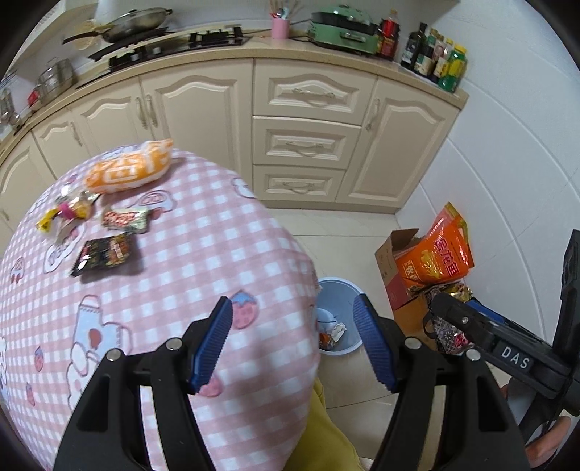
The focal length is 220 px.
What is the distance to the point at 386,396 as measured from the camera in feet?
2.317

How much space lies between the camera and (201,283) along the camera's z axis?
17.9 cm

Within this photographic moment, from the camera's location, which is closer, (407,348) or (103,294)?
(407,348)

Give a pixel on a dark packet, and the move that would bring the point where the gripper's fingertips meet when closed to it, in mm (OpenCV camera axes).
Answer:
(103, 254), offset (-189, -23, 35)

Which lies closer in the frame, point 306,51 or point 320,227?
point 306,51

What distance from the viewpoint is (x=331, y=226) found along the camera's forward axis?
1.126m

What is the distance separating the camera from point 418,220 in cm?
100.3

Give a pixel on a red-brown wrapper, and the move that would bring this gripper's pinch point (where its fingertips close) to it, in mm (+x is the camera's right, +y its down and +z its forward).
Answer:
(125, 219), offset (-182, -60, 64)

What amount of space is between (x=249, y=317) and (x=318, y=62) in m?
0.719

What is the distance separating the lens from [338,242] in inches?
42.60

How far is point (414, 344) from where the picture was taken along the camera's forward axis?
70 mm

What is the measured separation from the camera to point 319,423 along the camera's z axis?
271mm

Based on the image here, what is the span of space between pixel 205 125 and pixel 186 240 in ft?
2.247

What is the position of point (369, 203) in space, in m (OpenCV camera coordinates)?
(0.412, -0.206, 1.127)

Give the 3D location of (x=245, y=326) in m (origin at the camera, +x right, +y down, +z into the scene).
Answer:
(-0.037, 0.066, 0.164)

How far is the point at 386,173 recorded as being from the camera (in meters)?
0.940

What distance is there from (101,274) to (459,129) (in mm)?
1122

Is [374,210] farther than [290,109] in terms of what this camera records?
Yes

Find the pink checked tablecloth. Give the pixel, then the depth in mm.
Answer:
(203, 232), 206 mm

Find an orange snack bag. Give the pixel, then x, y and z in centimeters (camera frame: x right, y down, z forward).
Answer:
[129,170], at (-19.0, -8.4, 20.0)

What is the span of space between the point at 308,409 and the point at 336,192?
1004 mm
